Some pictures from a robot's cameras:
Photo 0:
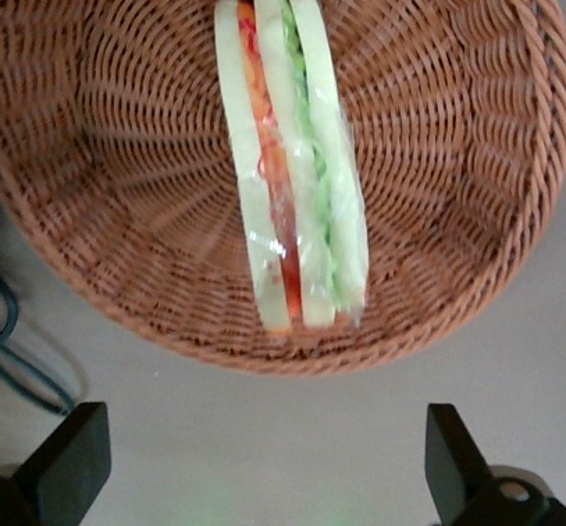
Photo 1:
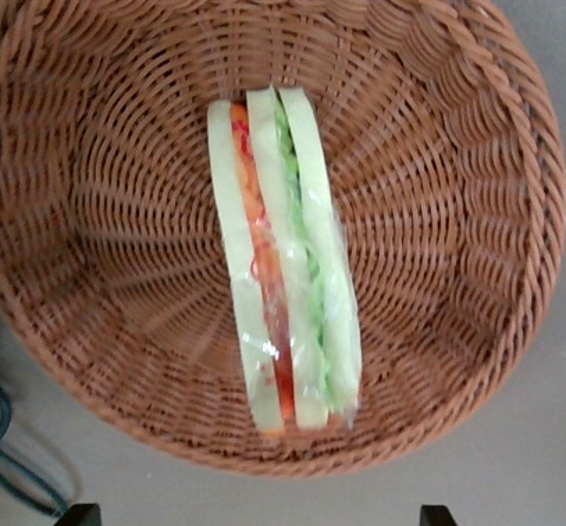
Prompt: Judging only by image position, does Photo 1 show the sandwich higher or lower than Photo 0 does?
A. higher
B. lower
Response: B.

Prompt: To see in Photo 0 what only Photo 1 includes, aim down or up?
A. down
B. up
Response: B.

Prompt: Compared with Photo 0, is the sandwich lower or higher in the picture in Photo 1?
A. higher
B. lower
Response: B.

